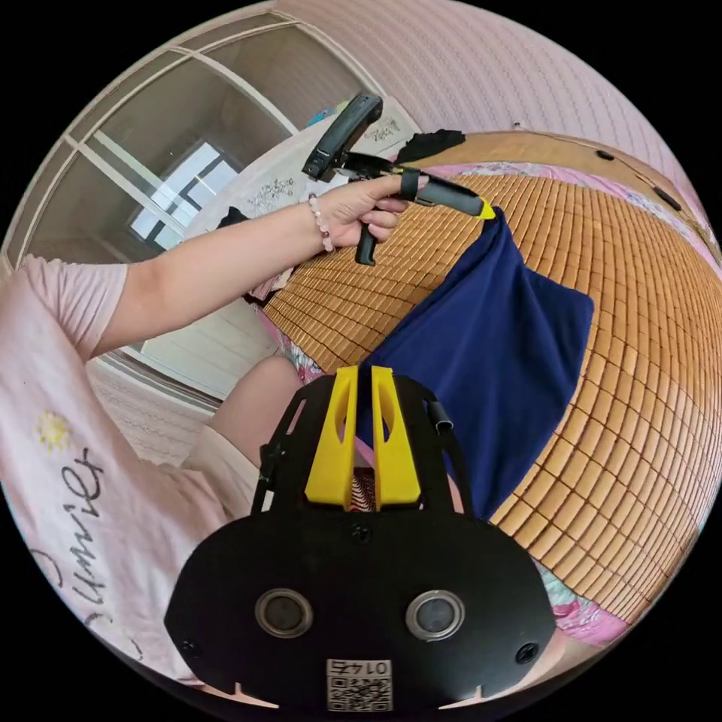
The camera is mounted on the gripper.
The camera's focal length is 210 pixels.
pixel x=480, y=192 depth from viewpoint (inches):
18
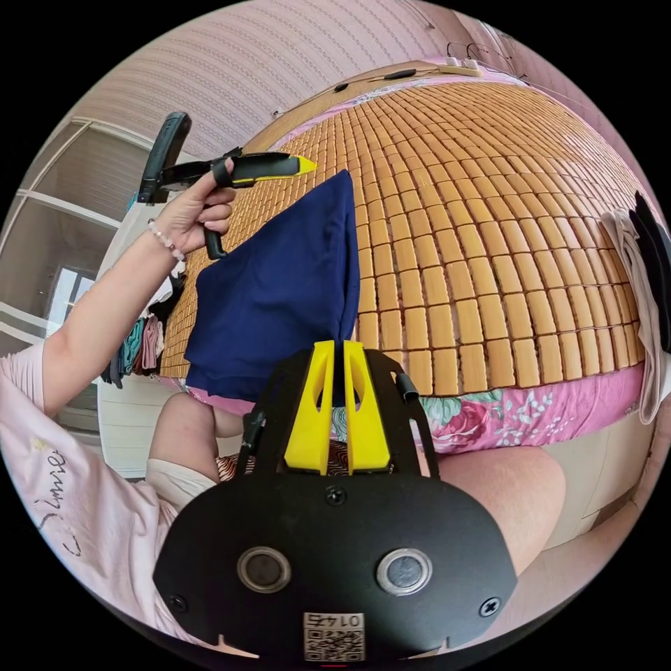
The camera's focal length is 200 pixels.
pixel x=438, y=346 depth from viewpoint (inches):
6
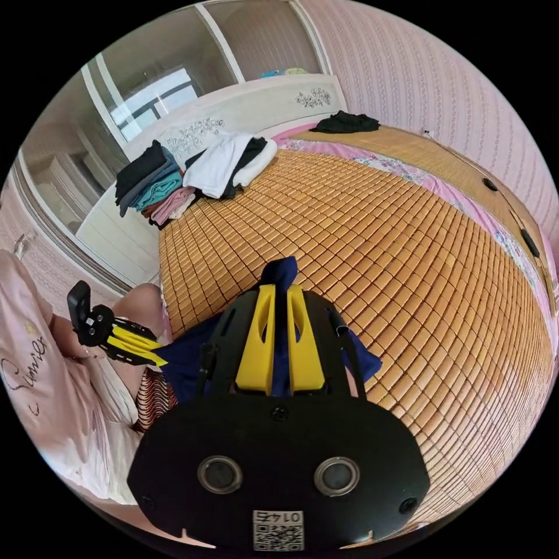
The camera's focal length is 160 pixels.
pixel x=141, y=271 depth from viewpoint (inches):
46
